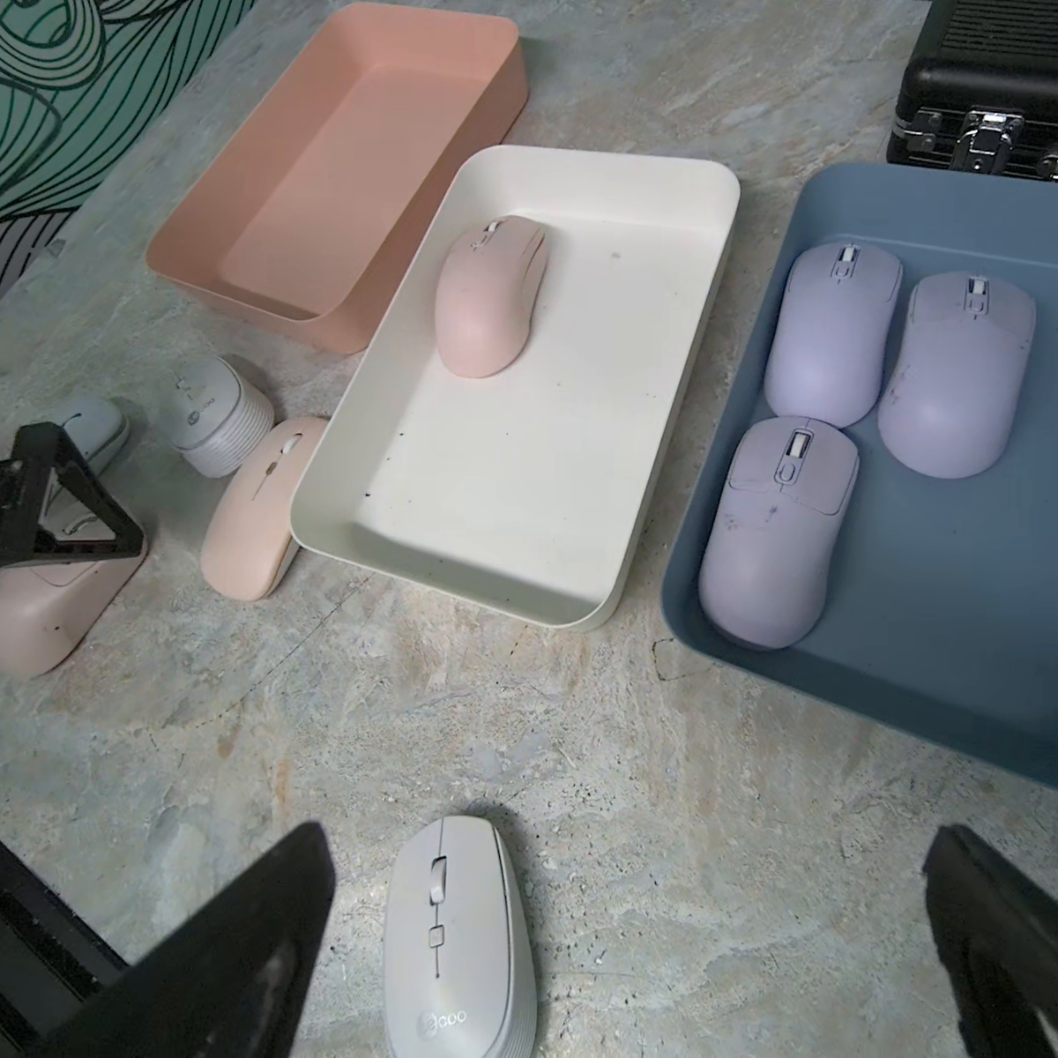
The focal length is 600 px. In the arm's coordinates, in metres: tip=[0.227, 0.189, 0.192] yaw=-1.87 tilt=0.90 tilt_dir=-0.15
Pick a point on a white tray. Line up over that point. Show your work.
White tray: pixel (538, 459)
Where the gripper would land: (697, 831)
Offset right in the image ≈ -0.084 m
Offset up in the image ≈ 0.182 m
Image right, in the arm's axes = (cos(yaw), sin(yaw)) = (cos(-1.87), sin(-1.87)) = (-0.295, -0.956)
Image up, in the arm's axes = (-sin(yaw), cos(yaw)) = (0.956, -0.295)
Move = offset right × image right + offset up × image up = -0.084 × (-0.295, -0.956) + 0.182 × (0.956, -0.295) = (0.199, 0.027) m
New position = tip + move = (0.227, 0.189) + (0.199, 0.027) = (0.426, 0.216) m
Length of the move = √(0.199² + 0.027²) = 0.201 m
Lined up to begin with (within 0.02 m)? 0.201 ≥ 0.02, so no
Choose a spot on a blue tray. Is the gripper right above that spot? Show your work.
Blue tray: pixel (996, 596)
Where the gripper would land: (697, 831)
Offset right in the image ≈ 0.143 m
Offset up in the image ≈ 0.094 m
Image right, in the arm's axes = (cos(yaw), sin(yaw)) = (cos(-1.87), sin(-1.87)) = (-0.295, -0.956)
Image up, in the arm's axes = (-sin(yaw), cos(yaw)) = (0.956, -0.295)
Move = offset right × image right + offset up × image up = 0.143 × (-0.295, -0.956) + 0.094 × (0.956, -0.295) = (0.048, -0.164) m
New position = tip + move = (0.227, 0.189) + (0.048, -0.164) = (0.275, 0.025) m
Length of the move = √(0.048² + (-0.164)²) = 0.171 m
Lined up (within 0.02 m)? 0.171 ≥ 0.02, so no
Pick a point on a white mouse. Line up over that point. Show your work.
White mouse: pixel (457, 935)
Where the gripper would land: (697, 831)
Offset right in the image ≈ -0.098 m
Offset up in the image ≈ -0.036 m
Image right, in the arm's axes = (cos(yaw), sin(yaw)) = (cos(-1.87), sin(-1.87)) = (-0.295, -0.956)
Image up, in the arm's axes = (-sin(yaw), cos(yaw)) = (0.956, -0.295)
Move = offset right × image right + offset up × image up = -0.098 × (-0.295, -0.956) + (-0.036) × (0.956, -0.295) = (-0.006, 0.104) m
New position = tip + move = (0.227, 0.189) + (-0.006, 0.104) = (0.221, 0.293) m
Length of the move = √((-0.006)² + 0.104²) = 0.104 m
Lined up to begin with (within 0.02 m)? 0.104 ≥ 0.02, so no
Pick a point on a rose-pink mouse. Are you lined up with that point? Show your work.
Rose-pink mouse: pixel (488, 298)
Where the gripper would land: (697, 831)
Offset right in the image ≈ -0.110 m
Offset up in the image ≈ 0.268 m
Image right, in the arm's axes = (cos(yaw), sin(yaw)) = (cos(-1.87), sin(-1.87)) = (-0.295, -0.956)
Image up, in the arm's axes = (-sin(yaw), cos(yaw)) = (0.956, -0.295)
Move = offset right × image right + offset up × image up = -0.110 × (-0.295, -0.956) + 0.268 × (0.956, -0.295) = (0.289, 0.026) m
New position = tip + move = (0.227, 0.189) + (0.289, 0.026) = (0.516, 0.215) m
Length of the move = √(0.289² + 0.026²) = 0.290 m
Lined up (within 0.02 m)? 0.290 ≥ 0.02, so no
